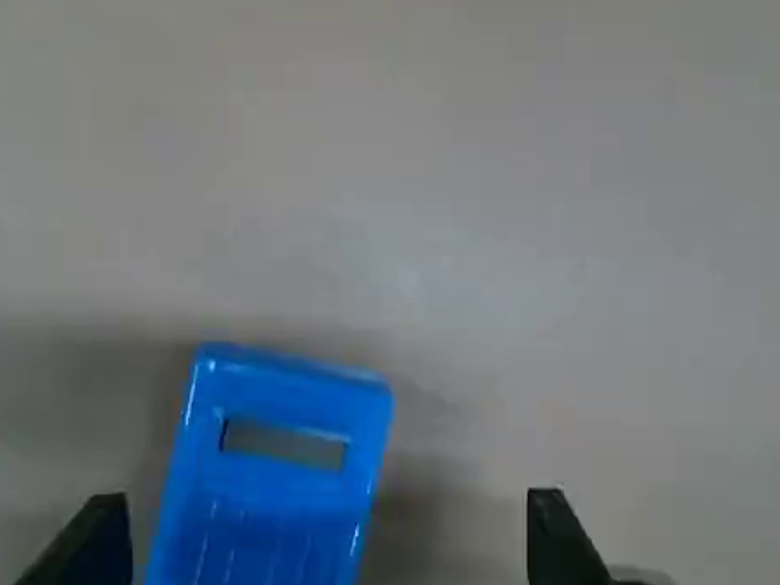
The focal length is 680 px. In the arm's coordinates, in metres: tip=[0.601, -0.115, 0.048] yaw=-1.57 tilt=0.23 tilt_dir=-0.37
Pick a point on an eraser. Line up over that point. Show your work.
Eraser: pixel (262, 528)
Going straight down, the gripper lands at: (333, 490)
Offset right in the picture ≈ -0.017 m
Offset up in the picture ≈ -0.009 m
Picture right, in the arm's axes = (cos(yaw), sin(yaw)) = (cos(-1.57), sin(-1.57)) = (0.001, -1.000)
Picture up, in the arm's axes = (-sin(yaw), cos(yaw)) = (1.000, 0.001)
Move = offset right × picture right + offset up × picture up = -0.017 × (0.001, -1.000) + (-0.009) × (1.000, 0.001) = (-0.009, 0.017) m
New position = tip + move = (0.601, -0.115) + (-0.009, 0.017) = (0.592, -0.098) m
Length of the move = √((-0.009)² + 0.017²) = 0.019 m
Lined up to begin with (within 0.02 m)? 0.019 < 0.02, so yes
